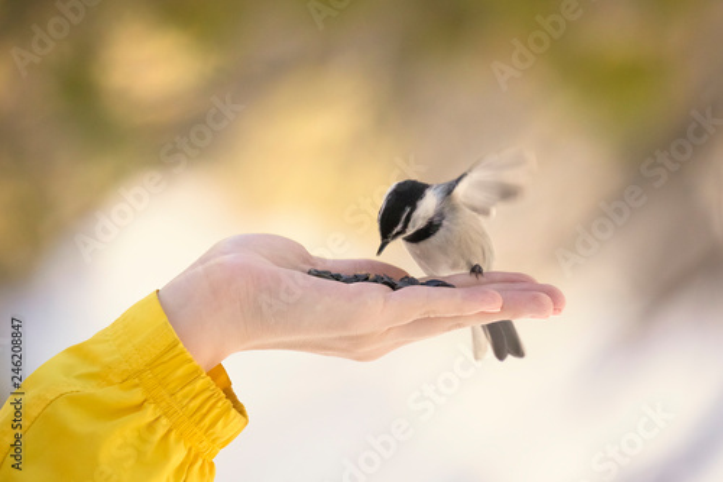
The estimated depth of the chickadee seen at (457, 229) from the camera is 49.4 cm.
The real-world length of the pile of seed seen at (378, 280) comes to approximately 6.3 cm.
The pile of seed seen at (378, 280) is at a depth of 45.5 cm.
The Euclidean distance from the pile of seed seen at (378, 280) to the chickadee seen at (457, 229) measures 5.9 cm.
